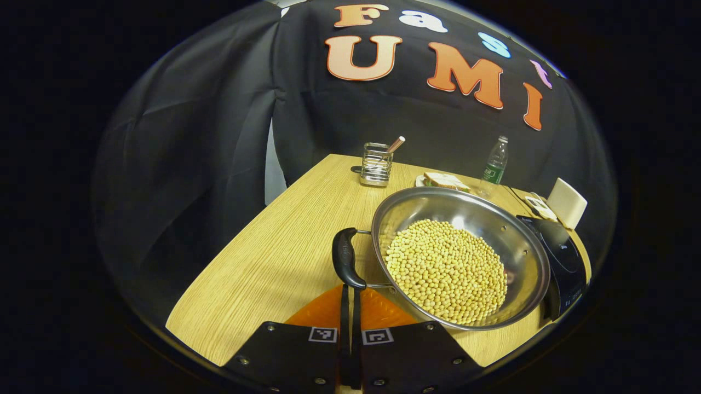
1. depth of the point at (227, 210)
I'd estimate 54.2 cm.
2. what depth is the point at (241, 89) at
I'd estimate 43.0 cm.
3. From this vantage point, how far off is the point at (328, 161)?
Roughly 56.1 cm.
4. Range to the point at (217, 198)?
Maybe 49.2 cm.
